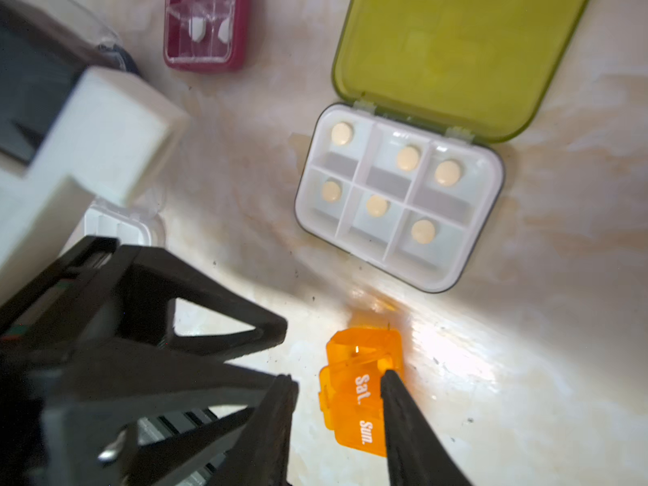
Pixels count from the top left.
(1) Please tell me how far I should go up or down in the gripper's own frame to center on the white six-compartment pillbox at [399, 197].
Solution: 41 millimetres up
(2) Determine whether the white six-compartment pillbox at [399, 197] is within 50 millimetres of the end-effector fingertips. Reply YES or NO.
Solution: NO
